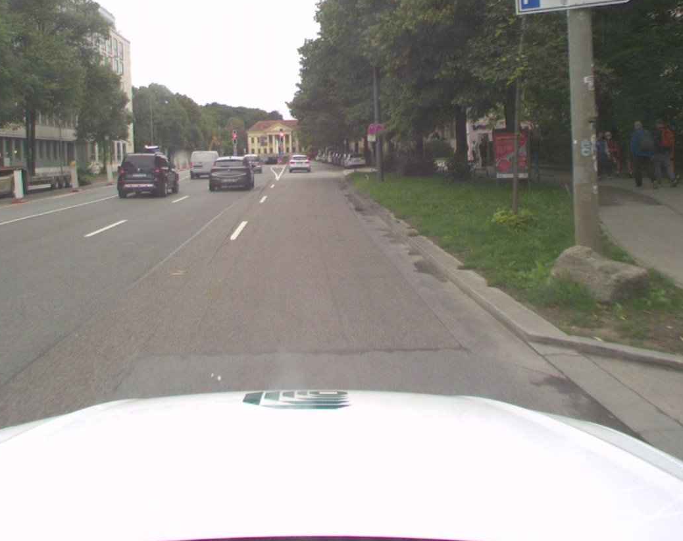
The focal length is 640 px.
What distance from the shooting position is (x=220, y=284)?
7596 millimetres

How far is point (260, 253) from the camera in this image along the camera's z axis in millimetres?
9966

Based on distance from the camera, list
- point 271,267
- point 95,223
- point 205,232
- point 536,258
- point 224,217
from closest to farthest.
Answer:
point 536,258 < point 271,267 < point 205,232 < point 95,223 < point 224,217

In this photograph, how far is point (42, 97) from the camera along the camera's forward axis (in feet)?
118

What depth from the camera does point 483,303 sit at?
6.39 m

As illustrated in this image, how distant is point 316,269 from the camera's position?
849 cm

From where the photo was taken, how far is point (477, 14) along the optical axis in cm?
1435

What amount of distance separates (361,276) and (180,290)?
2217mm

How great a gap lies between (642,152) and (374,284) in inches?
506

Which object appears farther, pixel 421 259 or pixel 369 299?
pixel 421 259

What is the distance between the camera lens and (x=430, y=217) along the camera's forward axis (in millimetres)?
12914

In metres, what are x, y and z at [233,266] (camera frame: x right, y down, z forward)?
(-1.51, -0.06, 8.83)

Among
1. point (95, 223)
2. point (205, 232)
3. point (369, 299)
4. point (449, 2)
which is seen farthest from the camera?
point (95, 223)

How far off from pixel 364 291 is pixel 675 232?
18.6 feet

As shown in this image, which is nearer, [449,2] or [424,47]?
[449,2]

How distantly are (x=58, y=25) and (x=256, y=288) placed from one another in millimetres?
42900

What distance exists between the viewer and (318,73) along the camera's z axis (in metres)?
32.2

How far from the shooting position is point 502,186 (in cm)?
2007

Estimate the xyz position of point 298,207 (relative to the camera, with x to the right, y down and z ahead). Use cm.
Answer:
(-128, -174, 1796)

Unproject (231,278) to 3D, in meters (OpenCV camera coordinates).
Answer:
(-1.40, 0.09, 8.01)

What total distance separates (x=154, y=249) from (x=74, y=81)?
103 ft

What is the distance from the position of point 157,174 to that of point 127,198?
1.66 metres

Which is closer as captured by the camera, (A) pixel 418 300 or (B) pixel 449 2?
(A) pixel 418 300
